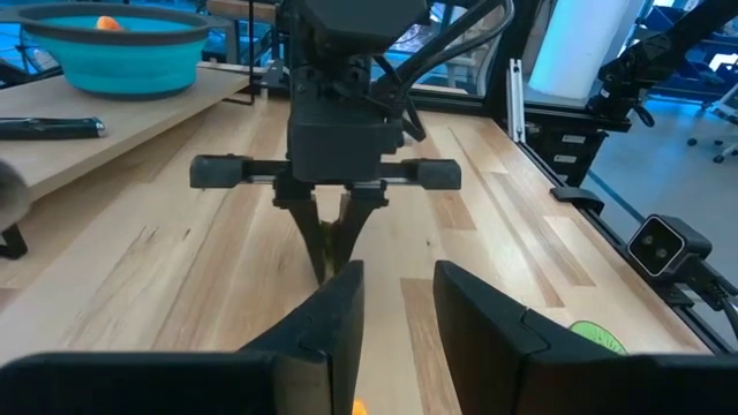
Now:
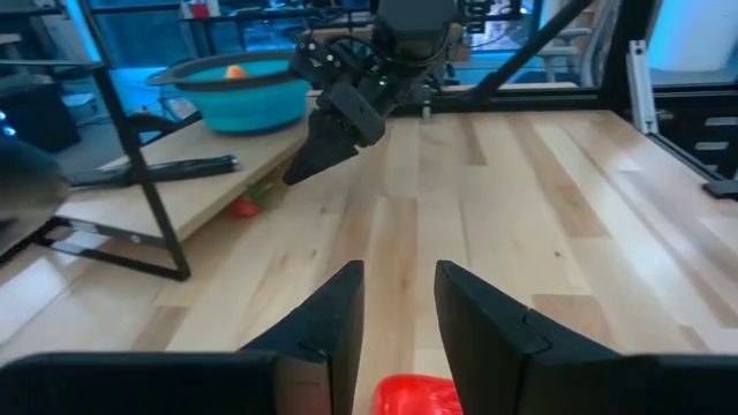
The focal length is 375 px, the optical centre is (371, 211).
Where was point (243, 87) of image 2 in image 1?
[117, 43]
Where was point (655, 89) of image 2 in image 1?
[526, 104]
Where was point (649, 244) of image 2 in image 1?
[505, 237]
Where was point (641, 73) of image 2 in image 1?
[516, 88]
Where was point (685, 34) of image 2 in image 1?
[561, 63]
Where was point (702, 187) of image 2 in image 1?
[550, 191]
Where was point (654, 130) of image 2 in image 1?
[522, 140]
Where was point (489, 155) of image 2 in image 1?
hidden
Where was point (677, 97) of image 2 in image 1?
[542, 114]
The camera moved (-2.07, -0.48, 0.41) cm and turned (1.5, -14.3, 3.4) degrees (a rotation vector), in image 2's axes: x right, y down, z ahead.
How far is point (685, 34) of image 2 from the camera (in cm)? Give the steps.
Match in image 1: (561, 63)
Lens distortion: small
Without the rotation = (561, 63) rotated by (-1.5, 14.3, -3.4) degrees = (684, 33)
Disparity in x = 684 - 685 = -1 px, too small to triangulate
Depth: about 299.8 cm
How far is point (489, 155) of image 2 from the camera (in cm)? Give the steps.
Match in image 1: hidden, so can't triangulate
Depth: about 50.4 cm
